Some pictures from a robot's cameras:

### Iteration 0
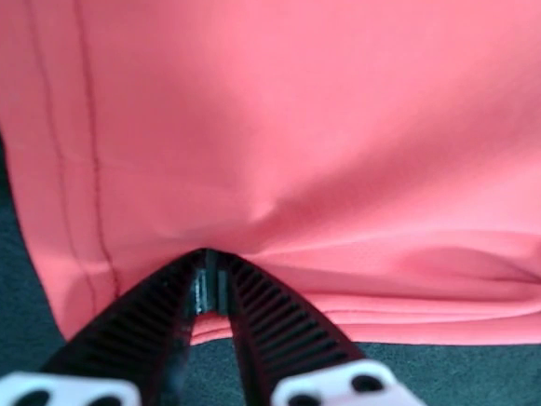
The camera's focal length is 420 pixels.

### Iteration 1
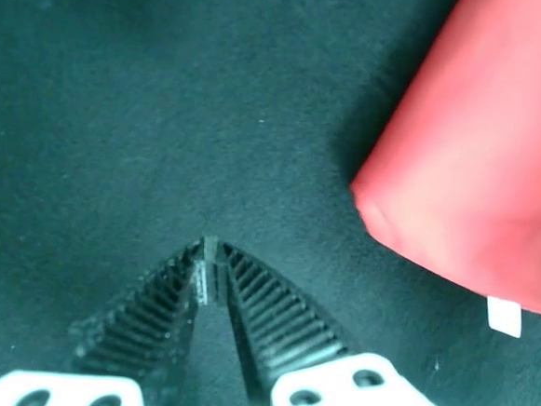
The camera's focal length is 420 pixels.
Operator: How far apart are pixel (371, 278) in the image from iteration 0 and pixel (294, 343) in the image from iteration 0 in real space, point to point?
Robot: Just about 6.3 cm.
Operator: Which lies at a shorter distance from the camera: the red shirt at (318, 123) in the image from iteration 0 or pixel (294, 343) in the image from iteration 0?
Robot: It looks like pixel (294, 343) in the image from iteration 0 is nearer.
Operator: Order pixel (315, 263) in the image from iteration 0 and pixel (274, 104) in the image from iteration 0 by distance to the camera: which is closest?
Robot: Pixel (274, 104) in the image from iteration 0 is nearer the lens.
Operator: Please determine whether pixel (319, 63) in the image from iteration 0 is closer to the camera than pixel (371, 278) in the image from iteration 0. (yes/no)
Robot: yes
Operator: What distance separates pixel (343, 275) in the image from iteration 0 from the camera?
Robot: Somewhere near 14.3 cm.
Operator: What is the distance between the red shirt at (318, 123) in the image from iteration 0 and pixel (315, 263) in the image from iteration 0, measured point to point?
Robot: The distance is about 4.7 cm.
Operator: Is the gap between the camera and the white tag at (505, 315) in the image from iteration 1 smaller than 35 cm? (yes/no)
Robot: yes
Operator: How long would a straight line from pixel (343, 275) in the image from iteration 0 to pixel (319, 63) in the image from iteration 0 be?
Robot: 7.0 cm or so.
